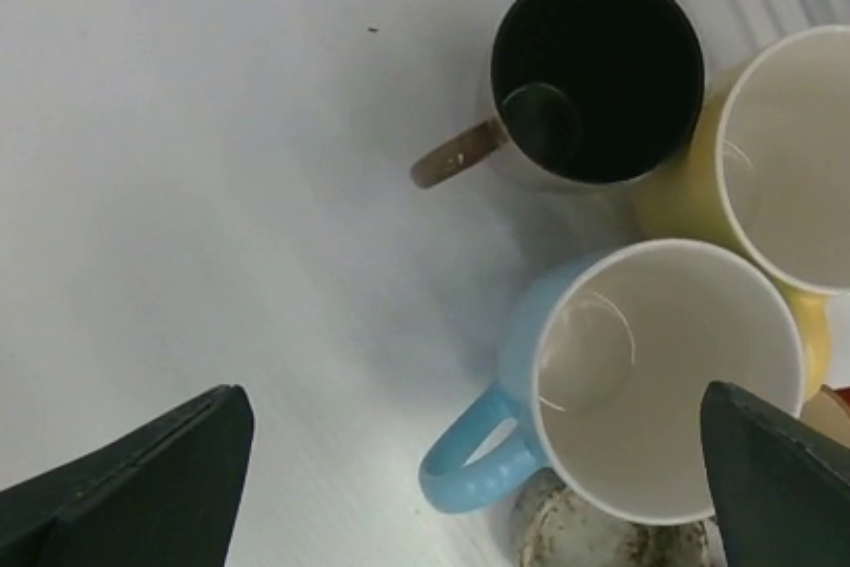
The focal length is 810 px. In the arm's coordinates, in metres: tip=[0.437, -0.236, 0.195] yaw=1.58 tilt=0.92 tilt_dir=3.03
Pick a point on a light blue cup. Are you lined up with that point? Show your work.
Light blue cup: pixel (616, 341)
Going straight down, the gripper lands at: (413, 367)
Error right in the image ≈ 0.082 m
Error up in the image ≈ 0.010 m
Image right, in the arm's axes = (cos(yaw), sin(yaw)) = (cos(1.58), sin(1.58)) = (-0.009, 1.000)
Image up, in the arm's axes = (-sin(yaw), cos(yaw)) = (-1.000, -0.009)
Move = error right × image right + error up × image up = 0.082 × (-0.009, 1.000) + 0.010 × (-1.000, -0.009) = (-0.011, 0.082) m
Goal = tip + move = (0.437, -0.236) + (-0.011, 0.082) = (0.426, -0.154) m
Length of the move = √((-0.011)² + 0.082²) = 0.083 m
Lined up (within 0.02 m)? 0.083 ≥ 0.02, so no
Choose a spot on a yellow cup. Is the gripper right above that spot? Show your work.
Yellow cup: pixel (819, 171)
Going straight down, the gripper lands at: (413, 367)
Error right in the image ≈ 0.141 m
Error up in the image ≈ 0.071 m
Image right, in the arm's axes = (cos(yaw), sin(yaw)) = (cos(1.58), sin(1.58)) = (-0.009, 1.000)
Image up, in the arm's axes = (-sin(yaw), cos(yaw)) = (-1.000, -0.009)
Move = error right × image right + error up × image up = 0.141 × (-0.009, 1.000) + 0.071 × (-1.000, -0.009) = (-0.072, 0.140) m
Goal = tip + move = (0.437, -0.236) + (-0.072, 0.140) = (0.365, -0.096) m
Length of the move = √((-0.072)² + 0.140²) = 0.157 m
Lined up (within 0.02 m)? 0.157 ≥ 0.02, so no
